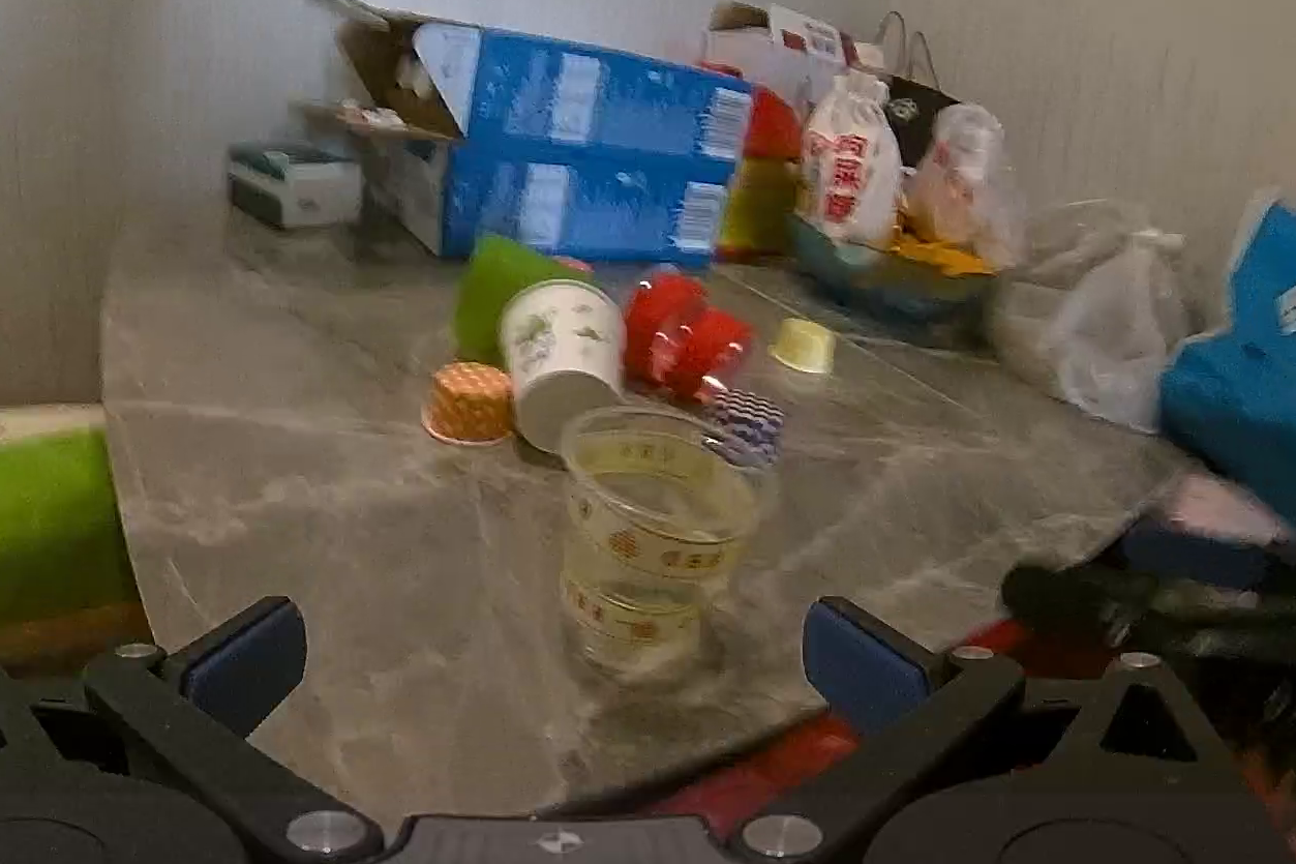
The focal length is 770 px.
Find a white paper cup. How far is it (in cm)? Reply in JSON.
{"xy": [561, 330], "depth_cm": 38.2}
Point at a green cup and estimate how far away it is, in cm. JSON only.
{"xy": [503, 269], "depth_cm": 45.2}
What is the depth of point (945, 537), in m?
0.372
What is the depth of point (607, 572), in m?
0.244
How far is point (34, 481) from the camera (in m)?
0.408
